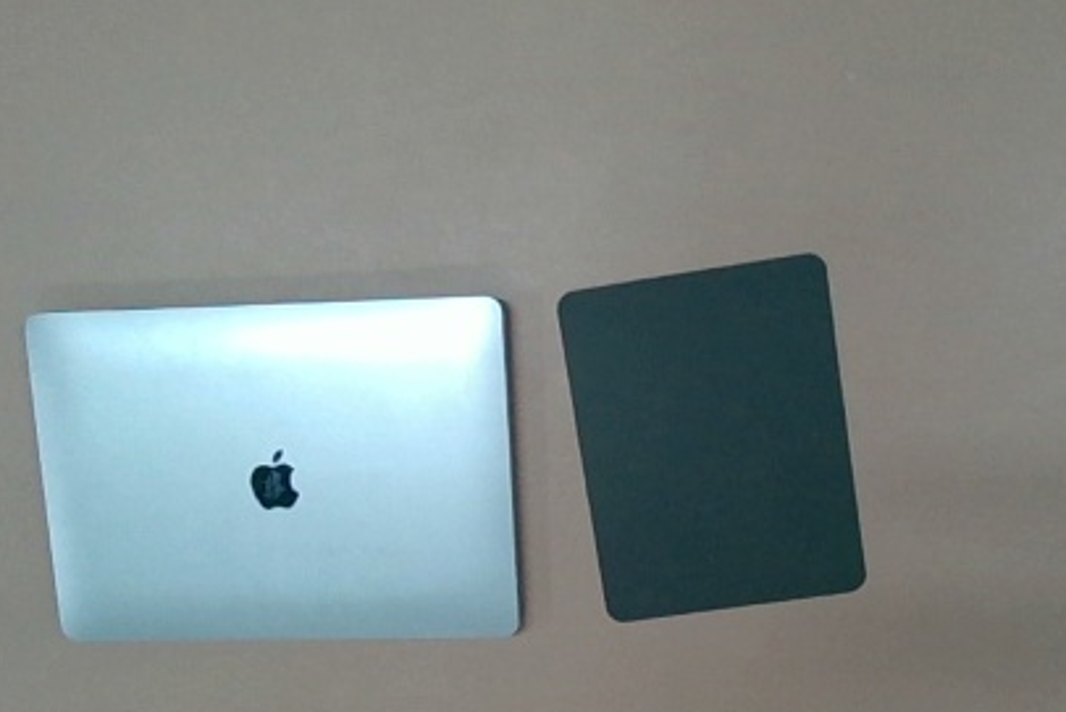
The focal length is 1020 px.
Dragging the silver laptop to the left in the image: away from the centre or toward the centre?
away from the centre
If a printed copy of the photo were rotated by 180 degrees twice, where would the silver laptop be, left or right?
left
